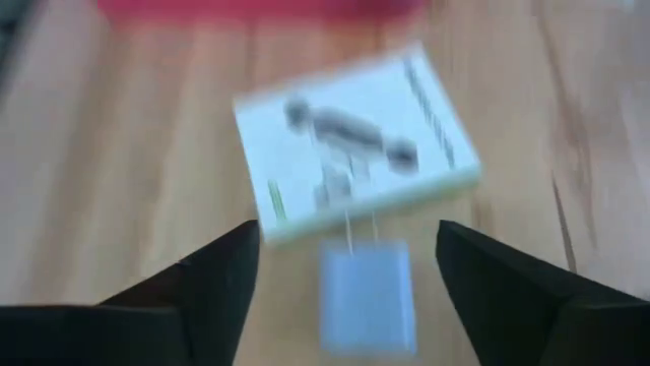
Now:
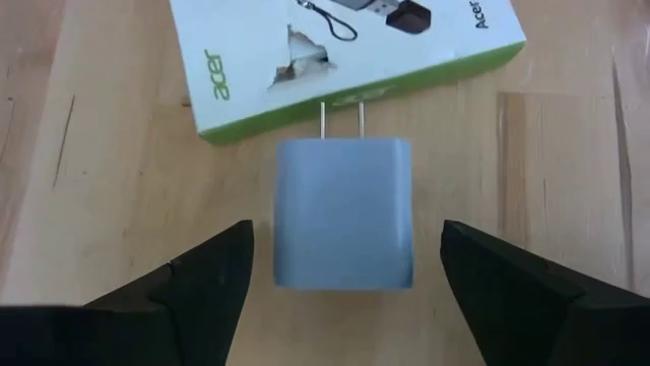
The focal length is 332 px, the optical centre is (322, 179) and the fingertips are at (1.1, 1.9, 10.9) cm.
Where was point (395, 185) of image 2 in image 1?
[399, 282]
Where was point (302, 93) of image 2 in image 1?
[334, 208]
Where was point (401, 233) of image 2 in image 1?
[405, 314]
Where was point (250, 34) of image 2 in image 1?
[297, 169]
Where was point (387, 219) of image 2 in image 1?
[395, 306]
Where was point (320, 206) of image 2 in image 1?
[350, 297]
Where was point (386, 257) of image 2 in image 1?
[396, 329]
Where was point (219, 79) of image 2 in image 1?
[278, 200]
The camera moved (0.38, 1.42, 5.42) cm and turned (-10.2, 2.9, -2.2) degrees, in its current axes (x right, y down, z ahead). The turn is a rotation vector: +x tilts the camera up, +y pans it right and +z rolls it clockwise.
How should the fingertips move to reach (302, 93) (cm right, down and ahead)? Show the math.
Same point in image 1: (334, 208)
Lens distortion: small
Without the rotation = (334, 208) rotated by (10.2, -2.9, 2.2) degrees = (317, 149)
Disparity in y = 149 - 93 = 56 px
Pixels from centre = 149 - 179 = -30 px
Depth = (focal length * move down - pixels from centre * move ahead) / disparity = (332 * 1.42 - (-30) * 5.42) / 56 = (471.44 - (-162.6)) / 56 = 634.04 / 56 = 11.3 cm
Right of the camera = (x - centre x) * depth / focal length = (302 - 322) * 11.3 / 332 = -0.7 cm
Down from the camera = (y - centre y) * depth / focal length = (93 - 179) * 11.3 / 332 = -2.9 cm
From the fingertips = (right, down, depth) - fingertips = (-0.7, -2.9, 11.3) - (1.1, 1.9, 10.9) = (-1.8, -4.8, 0.4) cm
Between the fingers? no
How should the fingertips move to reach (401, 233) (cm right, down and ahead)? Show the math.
Same point in image 1: (405, 314)
Lens distortion: small
Without the rotation = (405, 314) rotated by (10.2, -2.9, 2.2) degrees = (380, 251)
Disparity in x = 380 - 401 = -21 px
Pixels from centre = 380 - 322 = 58 px
Depth = (focal length * move right - pixels from centre * move ahead) / disparity = (332 * 0.38 - 58 * 5.42) / (-21) = (126.16 - 314.36) / (-21) = -188.2 / (-21) = 9.0 cm
Right of the camera = (x - centre x) * depth / focal length = (401 - 322) * 9.0 / 332 = 2.1 cm
Down from the camera = (y - centre y) * depth / focal length = (233 - 179) * 9.0 / 332 = 1.5 cm
From the fingertips = (right, down, depth) - fingertips = (2.1, 1.5, 9.0) - (1.1, 1.9, 10.9) = (1.0, -0.4, -1.9) cm
Between the fingers? maybe
